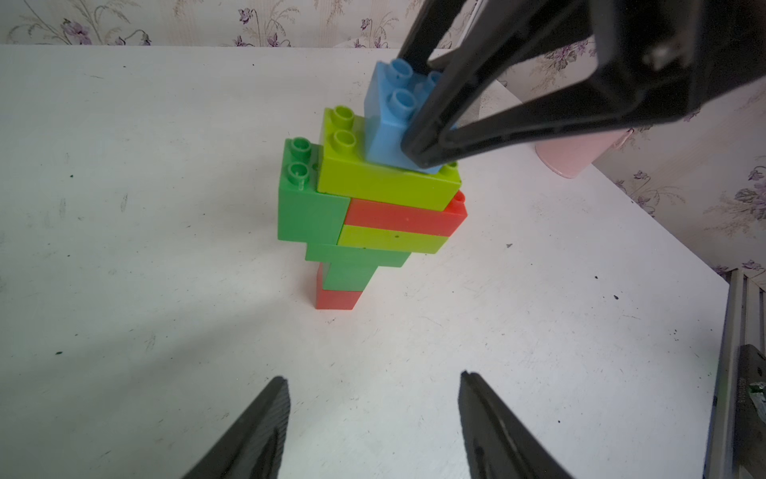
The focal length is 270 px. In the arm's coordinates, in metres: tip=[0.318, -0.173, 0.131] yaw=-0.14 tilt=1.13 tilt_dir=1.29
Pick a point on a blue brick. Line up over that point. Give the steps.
Blue brick: pixel (383, 121)
Spot straight below the gripper: (330, 420)
Error right in the picture ≈ -0.014 m (measured in the arm's xy plane; from this camera angle, the point appears right of the landing spot)
Error up in the picture ≈ 0.060 m
Picture right, in the arm's axes = (cos(yaw), sin(yaw)) = (cos(-0.14), sin(-0.14)) = (0.990, -0.140)
Picture up, in the arm's axes = (-sin(yaw), cos(yaw)) = (0.140, 0.990)
Move = error right × picture right + error up × picture up = -0.014 × (0.990, -0.140) + 0.060 × (0.140, 0.990) = (-0.005, 0.061) m
Target = tip + move = (0.318, -0.173) + (-0.005, 0.061) = (0.313, -0.112) m
Distance to move = √((-0.005)² + 0.061²) = 0.061 m
Lined up already (within 0.02 m)? 0.061 ≥ 0.02, so no
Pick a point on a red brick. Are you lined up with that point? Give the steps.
Red brick: pixel (336, 298)
Spot straight below the gripper: (330, 420)
Error right in the picture ≈ -0.006 m (measured in the arm's xy plane; from this camera angle, the point appears right of the landing spot)
Error up in the picture ≈ 0.074 m
Picture right, in the arm's axes = (cos(yaw), sin(yaw)) = (cos(-0.14), sin(-0.14)) = (0.990, -0.140)
Picture up, in the arm's axes = (-sin(yaw), cos(yaw)) = (0.140, 0.990)
Move = error right × picture right + error up × picture up = -0.006 × (0.990, -0.140) + 0.074 × (0.140, 0.990) = (0.004, 0.074) m
Target = tip + move = (0.318, -0.173) + (0.004, 0.074) = (0.322, -0.099) m
Distance to move = √(0.004² + 0.074²) = 0.074 m
Lined up (within 0.02 m)? 0.074 ≥ 0.02, so no
